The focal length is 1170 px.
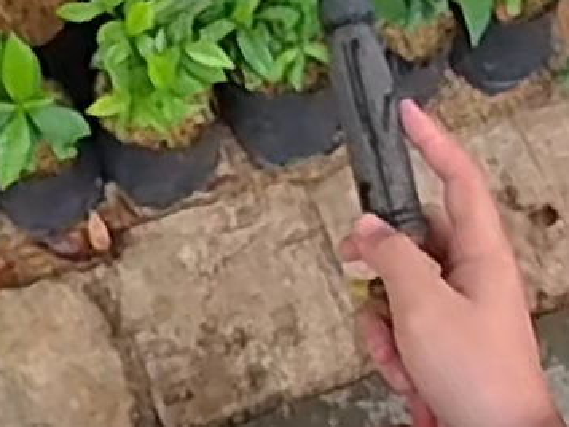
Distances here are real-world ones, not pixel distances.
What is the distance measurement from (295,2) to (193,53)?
0.154 metres

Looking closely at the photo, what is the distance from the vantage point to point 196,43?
55.17 inches

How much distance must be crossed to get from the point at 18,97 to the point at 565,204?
2.635 ft

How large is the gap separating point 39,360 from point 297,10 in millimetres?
574

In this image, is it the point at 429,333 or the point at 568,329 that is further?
the point at 568,329

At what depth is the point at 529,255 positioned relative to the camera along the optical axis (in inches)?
65.80

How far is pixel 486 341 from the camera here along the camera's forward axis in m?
0.445

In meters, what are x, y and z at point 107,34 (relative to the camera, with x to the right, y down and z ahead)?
(-0.207, -0.210, 1.365)

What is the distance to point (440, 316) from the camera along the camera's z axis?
449mm

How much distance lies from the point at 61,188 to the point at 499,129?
2.115 feet

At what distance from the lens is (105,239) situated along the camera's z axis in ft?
5.329

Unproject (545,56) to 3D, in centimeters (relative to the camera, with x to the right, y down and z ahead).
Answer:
(38.6, -23.3, 176.5)

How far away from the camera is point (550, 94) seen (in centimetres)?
176.4

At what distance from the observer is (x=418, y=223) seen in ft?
1.623

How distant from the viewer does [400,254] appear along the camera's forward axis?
1.542 ft

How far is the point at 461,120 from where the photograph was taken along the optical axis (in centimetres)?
173.9

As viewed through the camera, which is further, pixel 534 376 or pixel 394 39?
pixel 394 39

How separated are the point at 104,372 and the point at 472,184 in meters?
1.136

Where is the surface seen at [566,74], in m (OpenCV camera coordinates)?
(0.418, -0.207, 1.772)

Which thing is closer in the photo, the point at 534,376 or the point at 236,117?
the point at 534,376

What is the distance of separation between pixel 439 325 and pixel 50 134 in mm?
1041
